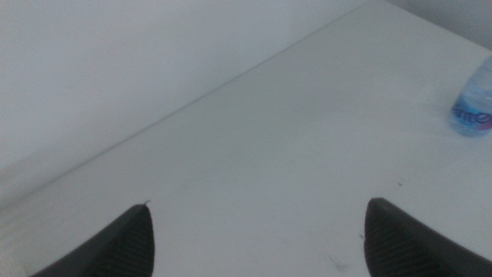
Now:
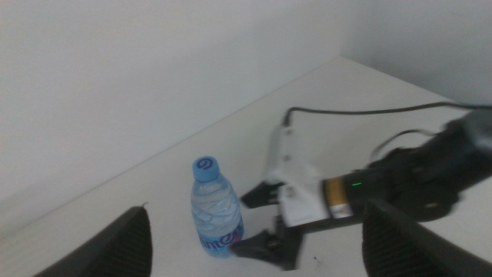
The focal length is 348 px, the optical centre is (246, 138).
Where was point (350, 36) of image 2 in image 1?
out of view
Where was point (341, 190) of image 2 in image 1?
moved
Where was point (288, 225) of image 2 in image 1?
moved
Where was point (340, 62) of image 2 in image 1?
[378, 12]
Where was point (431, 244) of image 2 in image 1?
on the gripper
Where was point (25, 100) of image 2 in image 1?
[39, 63]
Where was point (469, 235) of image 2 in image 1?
out of view
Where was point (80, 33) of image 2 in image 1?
out of view
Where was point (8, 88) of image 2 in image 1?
[18, 50]
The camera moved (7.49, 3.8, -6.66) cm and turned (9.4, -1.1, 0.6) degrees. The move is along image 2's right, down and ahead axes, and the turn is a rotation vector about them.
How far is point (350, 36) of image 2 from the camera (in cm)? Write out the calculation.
Same point in image 1: out of view, so can't triangulate
Depth by eye ~ 90.3 cm
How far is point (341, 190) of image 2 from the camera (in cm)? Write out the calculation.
Same point in image 1: it moved, so can't triangulate
Depth by eye ~ 37.2 cm
